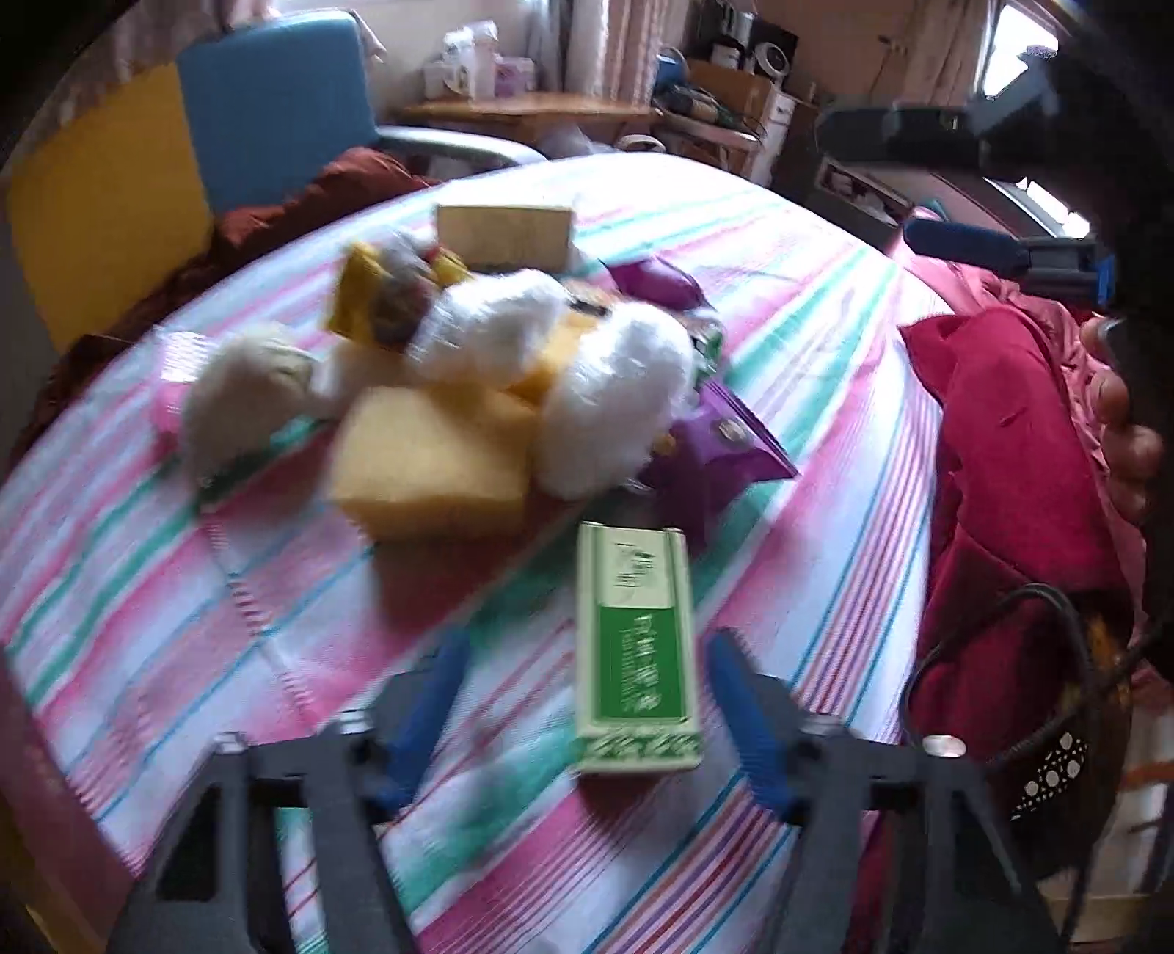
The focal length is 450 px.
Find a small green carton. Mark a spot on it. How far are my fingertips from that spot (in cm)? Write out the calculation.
Where the fingertips would meet: pixel (583, 632), depth ≈ 13.1 cm
Small green carton: pixel (635, 646), depth ≈ 11.8 cm
Ahead = object depth − fingertip depth = 11.8 − 13.1 = -1.3 cm
Right of the fingertips ≈ 1.4 cm
Down from the fingertips ≈ 0.1 cm
Distance = √(ahead² + right² + down²) = √((-1.3)² + 1.4² + 0.1²) = 1.9 cm
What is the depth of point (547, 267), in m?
0.29
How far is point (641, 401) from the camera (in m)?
0.14
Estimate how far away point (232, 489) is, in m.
0.16
